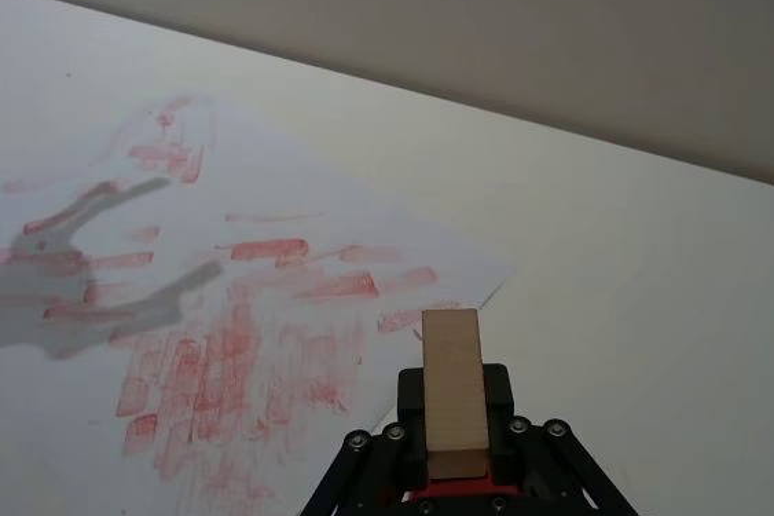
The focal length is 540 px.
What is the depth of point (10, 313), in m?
0.268
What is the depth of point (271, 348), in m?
0.258
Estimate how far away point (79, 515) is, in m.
0.208
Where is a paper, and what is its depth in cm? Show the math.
Location: (212, 297)
Edges: (48, 457), (318, 156)
Apparent size = √((318 − 48)² + (457 − 156)²) = 404 px
Real size ≈ 20.8 cm
Depth = focal length × real size ÷ apparent size = 540 × 20.8 ÷ 404 = 27.8 cm
